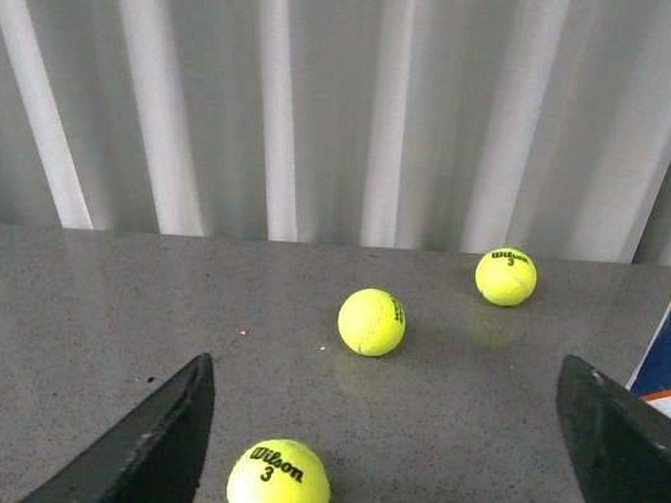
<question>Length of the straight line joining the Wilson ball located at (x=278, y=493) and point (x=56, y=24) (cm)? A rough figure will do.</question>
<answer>57 centimetres</answer>
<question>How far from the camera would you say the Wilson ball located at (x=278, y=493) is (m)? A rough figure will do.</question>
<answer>0.31 metres</answer>
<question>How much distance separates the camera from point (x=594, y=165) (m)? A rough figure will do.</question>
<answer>0.66 metres</answer>
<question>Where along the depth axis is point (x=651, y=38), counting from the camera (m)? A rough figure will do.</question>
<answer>0.57 metres</answer>
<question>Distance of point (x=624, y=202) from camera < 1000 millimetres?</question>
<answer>Yes</answer>
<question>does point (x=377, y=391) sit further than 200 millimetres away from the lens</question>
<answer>Yes</answer>
